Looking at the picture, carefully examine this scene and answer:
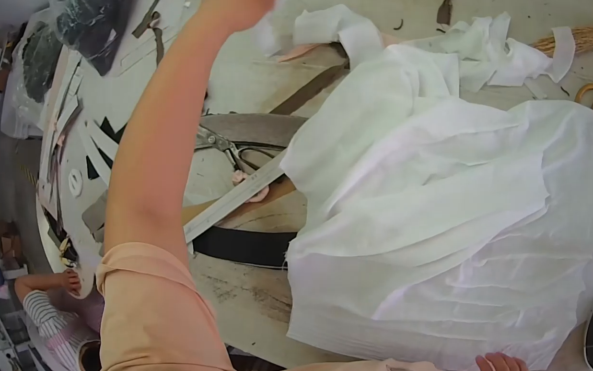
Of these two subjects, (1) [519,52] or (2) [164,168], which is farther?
(1) [519,52]

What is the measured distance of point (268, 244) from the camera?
0.73 m

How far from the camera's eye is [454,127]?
36.0 centimetres

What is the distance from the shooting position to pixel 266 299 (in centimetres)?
52.2

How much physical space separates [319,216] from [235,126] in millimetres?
212

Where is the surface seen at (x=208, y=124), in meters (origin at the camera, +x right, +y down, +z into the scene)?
(-0.162, -0.105, 0.515)

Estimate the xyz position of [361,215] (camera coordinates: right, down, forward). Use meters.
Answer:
(0.089, 0.043, 0.409)

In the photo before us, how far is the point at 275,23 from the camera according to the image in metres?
0.48

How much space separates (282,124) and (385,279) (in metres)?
0.29

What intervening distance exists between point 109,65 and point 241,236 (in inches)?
22.42

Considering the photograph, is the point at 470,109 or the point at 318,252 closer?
the point at 470,109

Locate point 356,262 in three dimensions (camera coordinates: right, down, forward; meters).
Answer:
(0.084, 0.114, 0.421)

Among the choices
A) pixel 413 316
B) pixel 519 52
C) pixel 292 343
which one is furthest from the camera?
pixel 292 343

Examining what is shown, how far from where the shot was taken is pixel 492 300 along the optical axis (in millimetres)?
387

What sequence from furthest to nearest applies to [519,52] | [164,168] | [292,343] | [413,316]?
[292,343], [413,316], [519,52], [164,168]

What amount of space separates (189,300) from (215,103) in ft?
1.27

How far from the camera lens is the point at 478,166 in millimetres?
366

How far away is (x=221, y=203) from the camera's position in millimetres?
506

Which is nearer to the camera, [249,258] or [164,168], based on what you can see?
[164,168]

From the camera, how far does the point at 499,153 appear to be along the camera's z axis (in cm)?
35.4

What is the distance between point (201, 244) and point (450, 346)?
2.096 ft

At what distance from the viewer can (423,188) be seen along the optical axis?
38.8 cm

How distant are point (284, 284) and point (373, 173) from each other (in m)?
0.25
